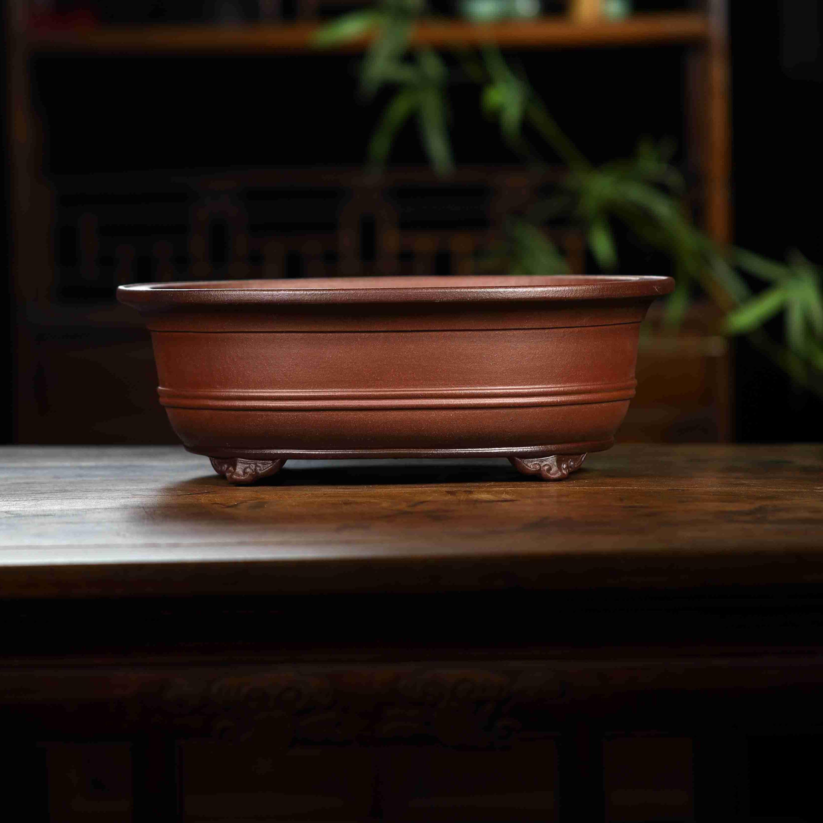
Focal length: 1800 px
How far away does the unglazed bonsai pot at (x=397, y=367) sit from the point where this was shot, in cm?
~102.8 centimeters.
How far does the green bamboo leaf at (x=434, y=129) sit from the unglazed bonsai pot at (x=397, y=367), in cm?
~87.9 centimeters.
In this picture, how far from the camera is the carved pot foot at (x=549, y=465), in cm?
~106.0 centimeters.
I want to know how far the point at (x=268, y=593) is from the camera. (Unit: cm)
~86.7 centimeters.
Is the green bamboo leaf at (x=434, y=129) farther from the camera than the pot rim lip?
Yes.
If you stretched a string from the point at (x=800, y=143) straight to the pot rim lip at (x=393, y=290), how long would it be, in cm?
~148.1 centimeters.
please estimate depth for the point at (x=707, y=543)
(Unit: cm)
~87.8 centimeters.
